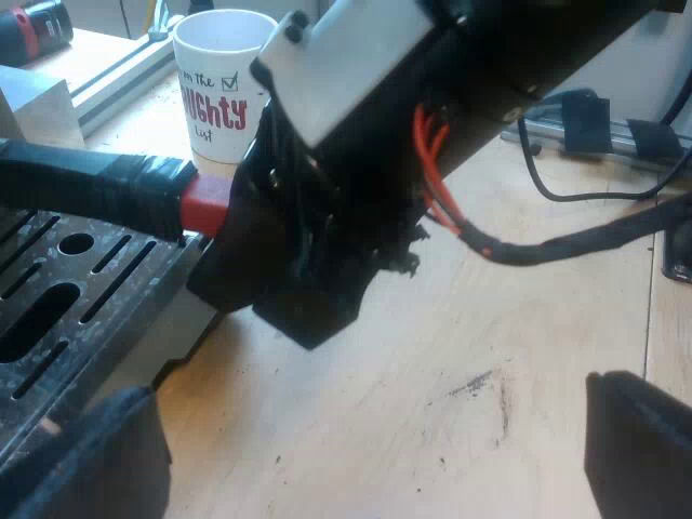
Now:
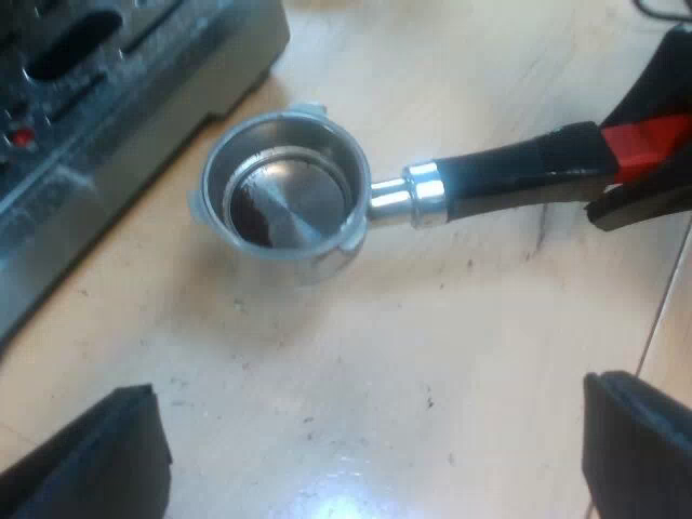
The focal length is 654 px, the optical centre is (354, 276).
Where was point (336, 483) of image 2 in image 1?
out of view
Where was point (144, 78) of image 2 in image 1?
[102, 340]
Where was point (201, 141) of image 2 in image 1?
[164, 386]
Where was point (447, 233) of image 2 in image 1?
[412, 433]
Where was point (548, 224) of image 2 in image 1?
[510, 406]
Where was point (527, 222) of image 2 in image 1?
[488, 407]
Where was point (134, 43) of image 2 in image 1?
[92, 311]
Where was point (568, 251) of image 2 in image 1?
[534, 430]
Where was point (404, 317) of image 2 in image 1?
out of view
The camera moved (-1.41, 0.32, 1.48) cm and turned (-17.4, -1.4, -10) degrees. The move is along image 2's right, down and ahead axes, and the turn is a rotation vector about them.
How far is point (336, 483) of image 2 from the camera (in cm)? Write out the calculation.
Same point in image 1: out of view, so can't triangulate
Depth ~ 27.5 cm
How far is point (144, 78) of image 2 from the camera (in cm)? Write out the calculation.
Same point in image 1: (102, 340)
Lens distortion: small
With the camera's turn undone = (102, 340) rotated by (17.4, 1.4, 10) degrees = (124, 96)
Parallax in x = 124 - 144 = -20 px
Pixels from centre = 124 - 354 = -230 px
Depth = (focal length * move right - pixels from centre * move ahead) / parallax = (654 * (-1.41) - (-230) * 1.48) / (-20) = (-922.14 - (-340.4)) / (-20) = -581.74 / (-20) = 29.1 cm
